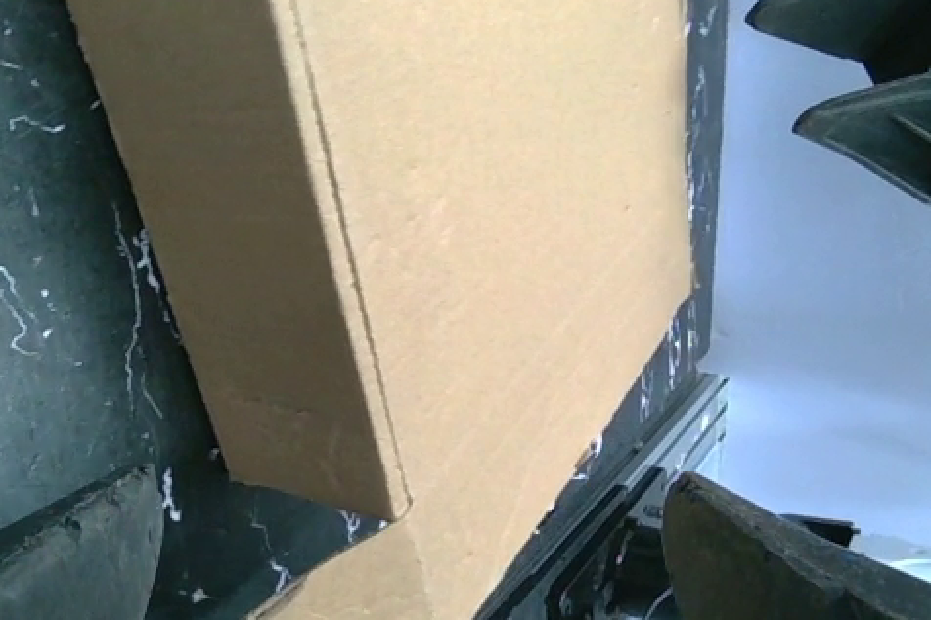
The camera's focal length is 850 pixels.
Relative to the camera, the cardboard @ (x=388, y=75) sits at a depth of 19.0 cm.
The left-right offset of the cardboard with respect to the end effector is 0.5 cm to the left.
